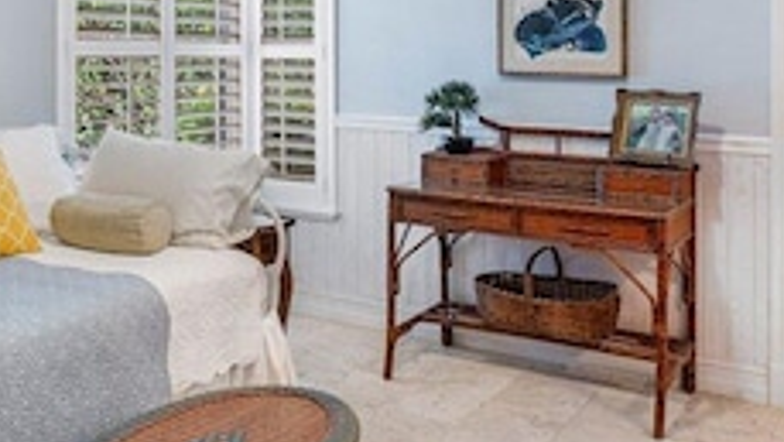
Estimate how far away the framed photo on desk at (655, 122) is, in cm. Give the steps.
Endpoints: (611, 127), (698, 127)
Actual size ≈ 33.4 cm
Size in the image = 698 - 611 = 87 px
Focal length ≈ 950 px
Distance from the camera = focal length × actual size / size in the image = 950 × 33.4 / 87 = 364.7 cm
